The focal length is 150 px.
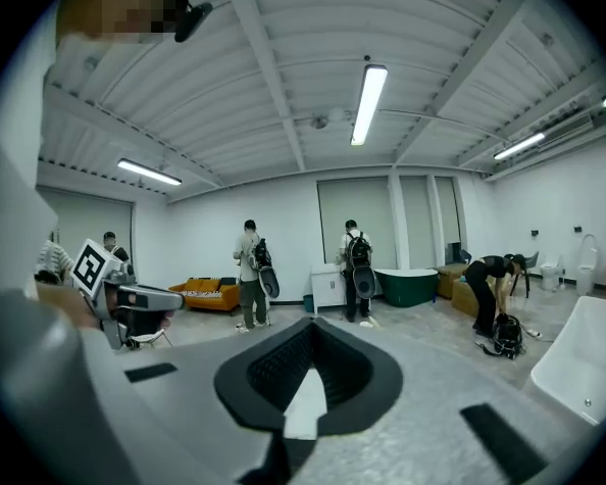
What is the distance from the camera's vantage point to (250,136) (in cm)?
201.6

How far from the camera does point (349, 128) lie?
200.0 cm

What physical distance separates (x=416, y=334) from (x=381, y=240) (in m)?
2.05

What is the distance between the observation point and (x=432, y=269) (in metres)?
2.67

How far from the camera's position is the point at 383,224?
314.8 cm

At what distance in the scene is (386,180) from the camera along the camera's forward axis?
3152 mm

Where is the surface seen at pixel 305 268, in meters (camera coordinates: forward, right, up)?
(3.201, 0.052, -0.535)

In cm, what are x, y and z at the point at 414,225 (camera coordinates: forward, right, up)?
(303.7, 255.0, 40.1)

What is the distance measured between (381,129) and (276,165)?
210.7cm

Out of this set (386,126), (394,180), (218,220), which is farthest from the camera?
(218,220)

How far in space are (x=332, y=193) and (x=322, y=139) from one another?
1.24 m

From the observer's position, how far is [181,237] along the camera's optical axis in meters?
3.70

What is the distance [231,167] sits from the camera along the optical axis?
2.88 m

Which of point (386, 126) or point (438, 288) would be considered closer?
point (386, 126)

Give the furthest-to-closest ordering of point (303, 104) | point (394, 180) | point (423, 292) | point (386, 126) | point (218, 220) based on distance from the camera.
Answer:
point (218, 220)
point (394, 180)
point (423, 292)
point (386, 126)
point (303, 104)

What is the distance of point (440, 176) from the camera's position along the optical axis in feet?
9.32

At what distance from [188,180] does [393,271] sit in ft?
16.24

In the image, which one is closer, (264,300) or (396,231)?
(264,300)

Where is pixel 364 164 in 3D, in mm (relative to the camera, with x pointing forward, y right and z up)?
(2845, 1260, 1604)

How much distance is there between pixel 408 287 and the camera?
7.526 feet

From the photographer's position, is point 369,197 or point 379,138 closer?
point 379,138

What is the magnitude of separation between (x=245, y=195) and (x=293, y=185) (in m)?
1.16

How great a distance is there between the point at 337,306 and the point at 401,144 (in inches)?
131.87
